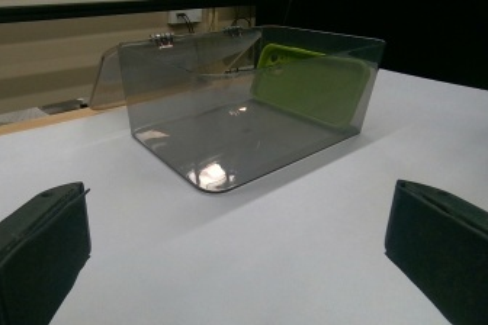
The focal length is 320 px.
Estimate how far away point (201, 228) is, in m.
0.23
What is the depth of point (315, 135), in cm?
30.3
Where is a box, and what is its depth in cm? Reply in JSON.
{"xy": [247, 97], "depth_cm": 22.9}
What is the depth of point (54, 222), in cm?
7.3
